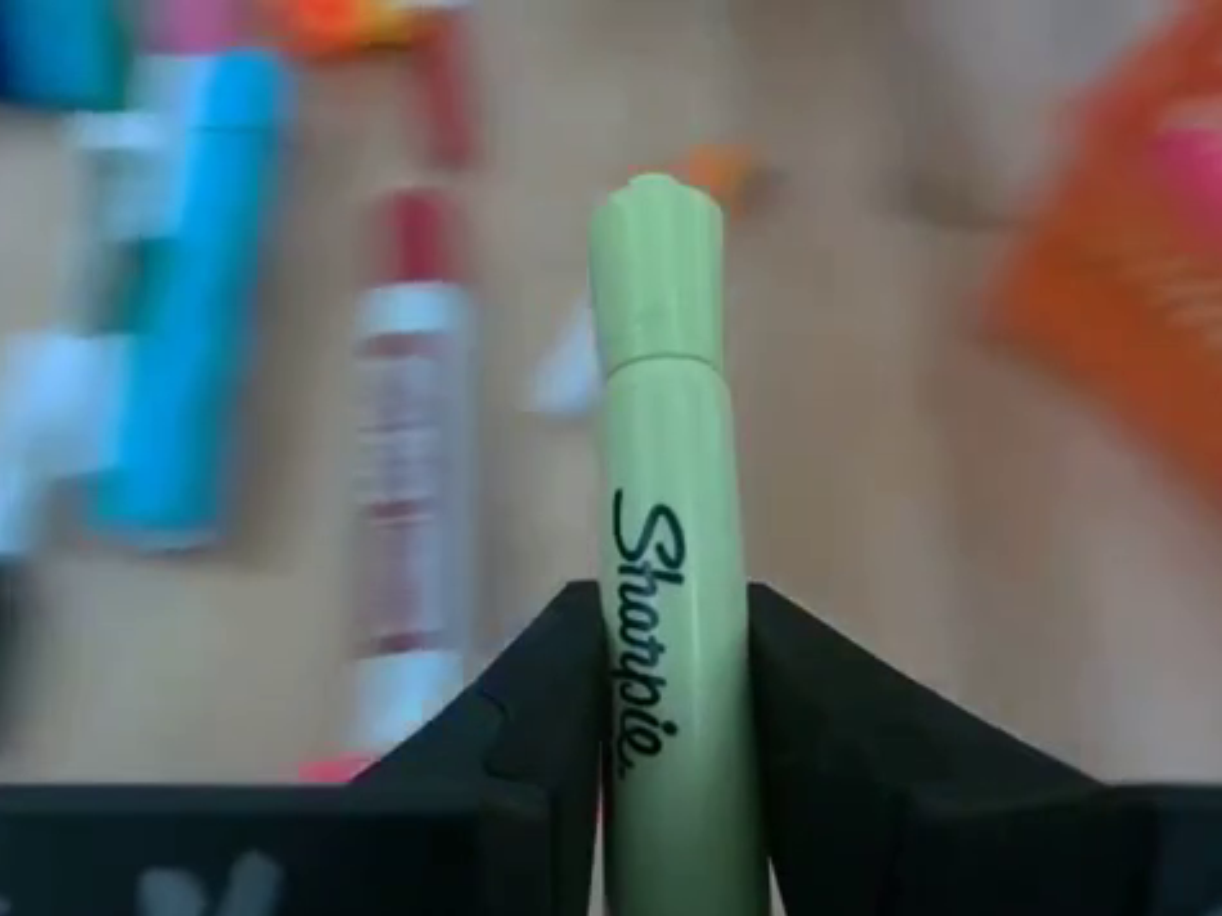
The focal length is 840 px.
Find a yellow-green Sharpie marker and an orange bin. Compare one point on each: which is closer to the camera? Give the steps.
Yellow-green Sharpie marker: at (680, 775), depth ≈ 8.0 cm
Orange bin: at (1207, 279), depth ≈ 16.2 cm
Depths: 8.0 < 16.2
Closer to the camera: yellow-green Sharpie marker
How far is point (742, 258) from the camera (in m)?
0.21
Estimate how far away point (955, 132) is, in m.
0.24
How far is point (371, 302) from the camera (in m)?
0.19
